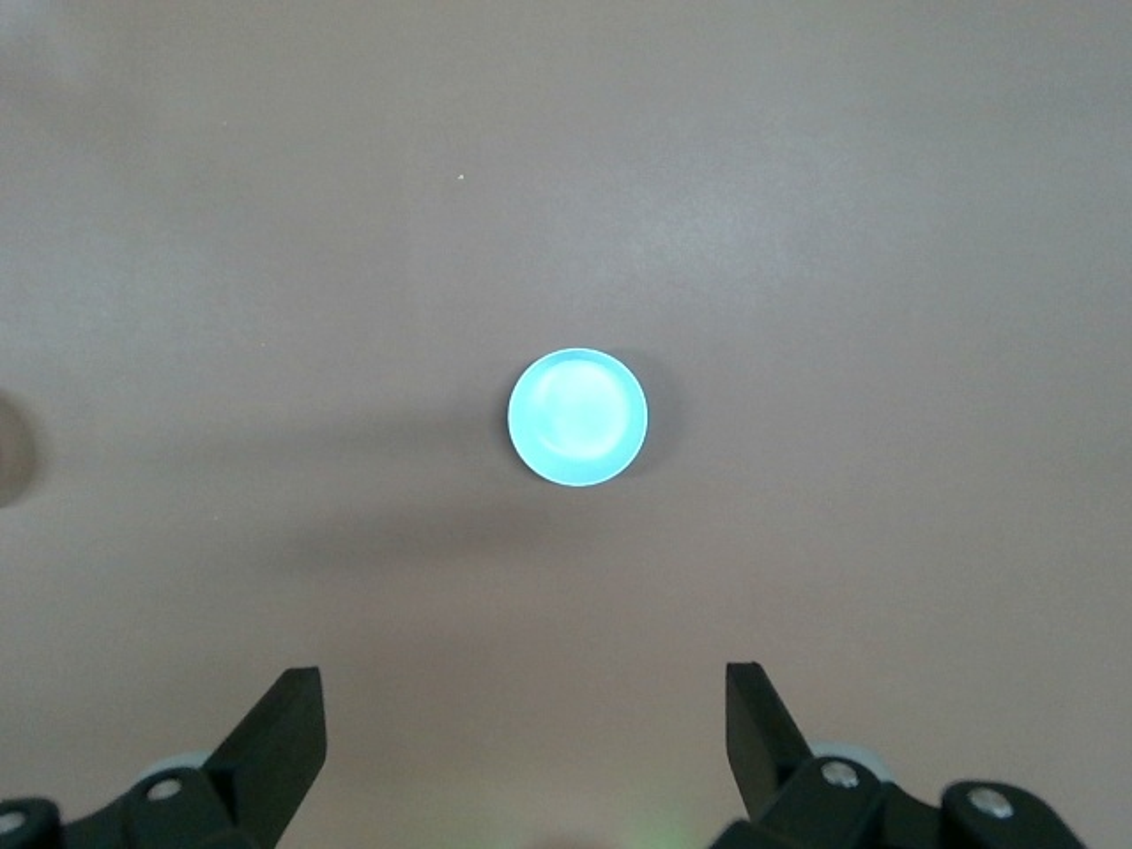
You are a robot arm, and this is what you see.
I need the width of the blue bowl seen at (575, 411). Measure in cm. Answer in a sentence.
I'd say 12.2 cm.
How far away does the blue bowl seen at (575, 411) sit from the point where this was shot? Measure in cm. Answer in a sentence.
The camera is 62.5 cm from the blue bowl seen at (575, 411).
